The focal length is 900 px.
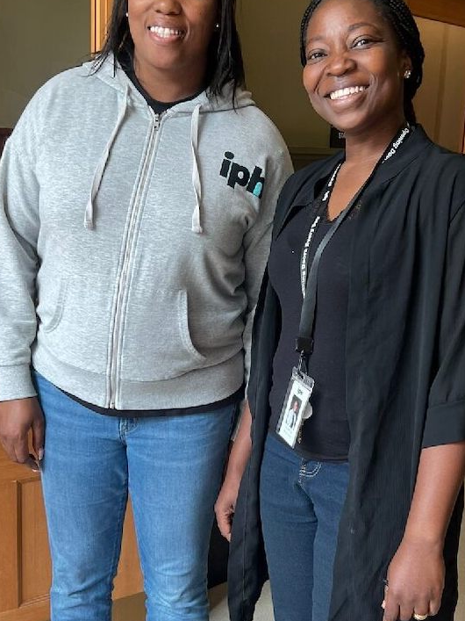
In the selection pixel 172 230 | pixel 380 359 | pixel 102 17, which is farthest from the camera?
pixel 102 17

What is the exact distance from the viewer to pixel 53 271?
1.53 metres

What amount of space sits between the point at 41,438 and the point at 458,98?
2.88 metres

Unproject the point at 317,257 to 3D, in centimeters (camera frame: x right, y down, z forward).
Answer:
(12, -7, 127)

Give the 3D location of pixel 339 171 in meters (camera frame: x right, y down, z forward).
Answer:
(0.16, -0.21, 1.37)

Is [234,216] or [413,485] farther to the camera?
[234,216]

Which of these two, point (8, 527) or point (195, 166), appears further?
point (8, 527)

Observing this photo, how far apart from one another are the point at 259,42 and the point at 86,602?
175 cm

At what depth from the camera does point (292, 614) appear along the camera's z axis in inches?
55.4

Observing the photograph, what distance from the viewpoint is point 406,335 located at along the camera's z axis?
1197mm

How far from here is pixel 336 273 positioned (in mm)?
1241

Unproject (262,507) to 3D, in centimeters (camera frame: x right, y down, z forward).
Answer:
(5, 31, 141)

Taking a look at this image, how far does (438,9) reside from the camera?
3.65 m

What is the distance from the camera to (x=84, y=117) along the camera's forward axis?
4.96 ft

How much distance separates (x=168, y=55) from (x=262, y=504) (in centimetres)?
74

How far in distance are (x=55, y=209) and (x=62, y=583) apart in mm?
698

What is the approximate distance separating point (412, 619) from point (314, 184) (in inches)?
25.9

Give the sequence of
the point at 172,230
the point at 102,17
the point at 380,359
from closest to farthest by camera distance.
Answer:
the point at 380,359
the point at 172,230
the point at 102,17

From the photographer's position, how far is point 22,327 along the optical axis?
159 cm

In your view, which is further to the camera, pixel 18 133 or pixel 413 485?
pixel 18 133

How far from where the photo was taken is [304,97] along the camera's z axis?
113 inches

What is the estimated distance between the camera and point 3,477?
1964mm

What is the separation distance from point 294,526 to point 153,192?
58 cm
